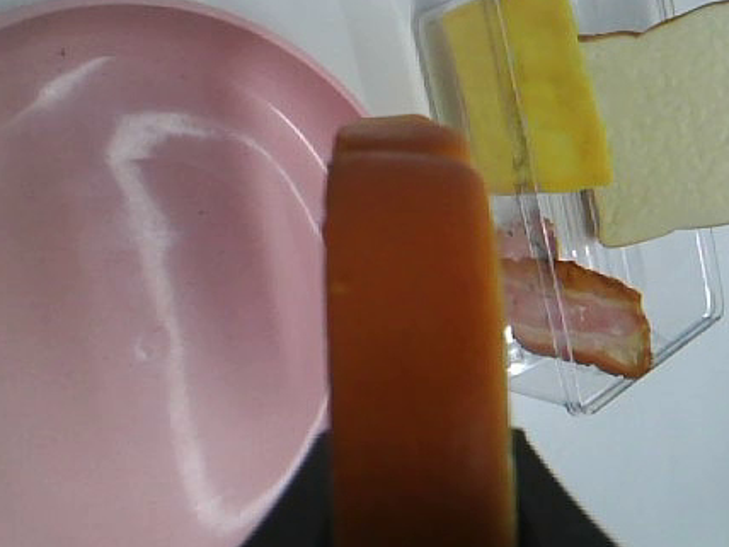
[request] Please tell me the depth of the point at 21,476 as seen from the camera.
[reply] 24.9 cm
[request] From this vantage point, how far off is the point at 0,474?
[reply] 24.6 cm
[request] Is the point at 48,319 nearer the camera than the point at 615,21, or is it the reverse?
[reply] The point at 48,319
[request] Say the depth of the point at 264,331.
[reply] 30.3 cm
